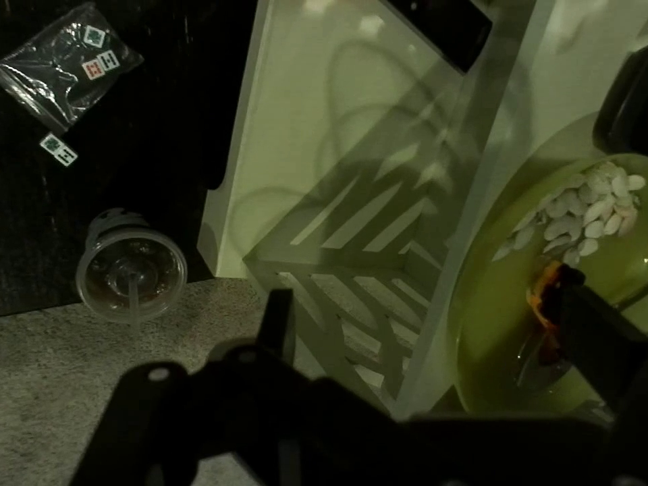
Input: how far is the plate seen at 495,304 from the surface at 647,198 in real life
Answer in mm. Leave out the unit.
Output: 117
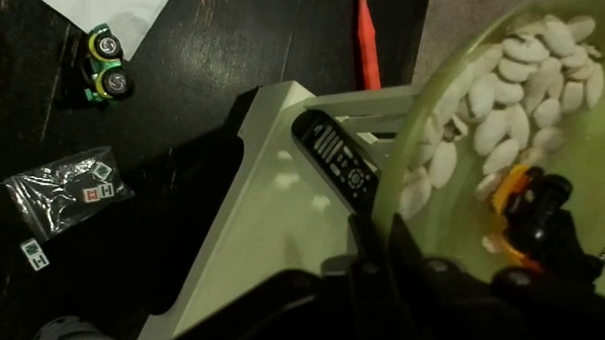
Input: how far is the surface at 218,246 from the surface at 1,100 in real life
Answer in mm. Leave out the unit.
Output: 286
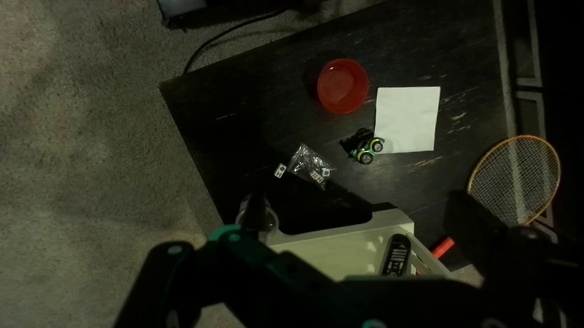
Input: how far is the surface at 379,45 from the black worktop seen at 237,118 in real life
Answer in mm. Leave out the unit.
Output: 379
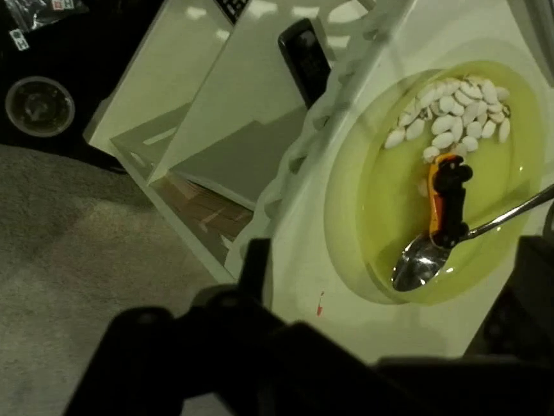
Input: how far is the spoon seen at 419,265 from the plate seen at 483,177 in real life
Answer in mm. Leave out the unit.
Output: 93
